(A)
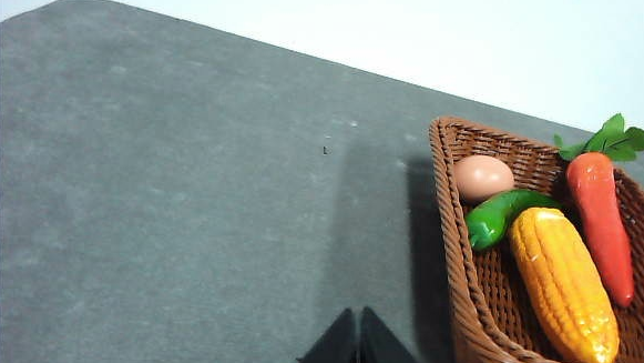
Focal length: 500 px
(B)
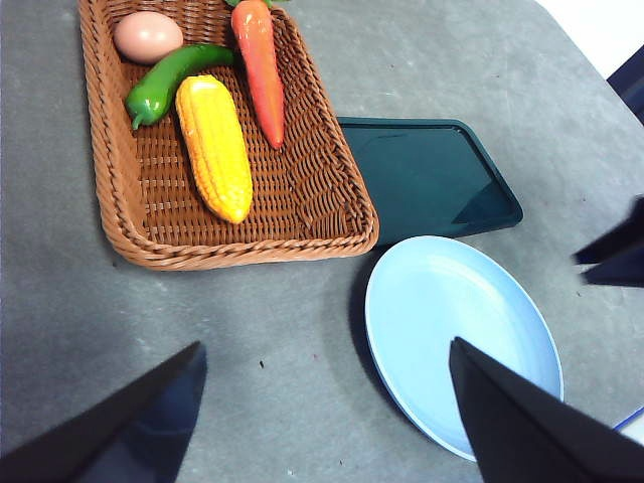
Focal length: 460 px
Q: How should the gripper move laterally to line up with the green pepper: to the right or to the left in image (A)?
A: right
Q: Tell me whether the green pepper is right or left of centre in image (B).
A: left
